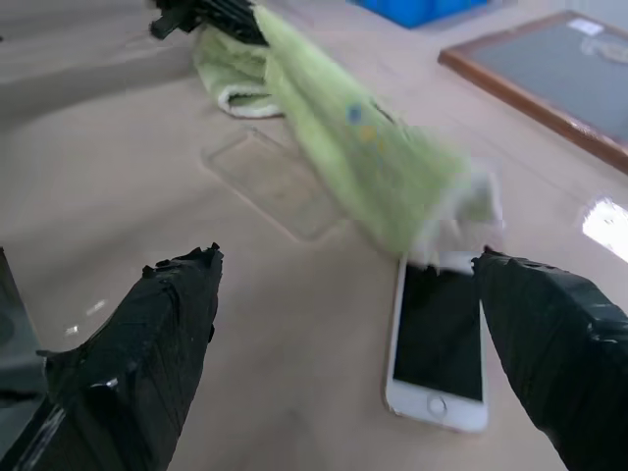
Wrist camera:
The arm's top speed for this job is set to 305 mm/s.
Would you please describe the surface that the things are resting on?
They are resting on a smooth, pale, slightly shiny surface.

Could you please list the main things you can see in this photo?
Green towel, white phone, clear plastic case, framed panel, blue object, black gripper

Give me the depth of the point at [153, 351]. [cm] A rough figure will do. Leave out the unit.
6

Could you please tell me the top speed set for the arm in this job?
305 mm/s

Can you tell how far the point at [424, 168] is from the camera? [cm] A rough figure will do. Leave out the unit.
23

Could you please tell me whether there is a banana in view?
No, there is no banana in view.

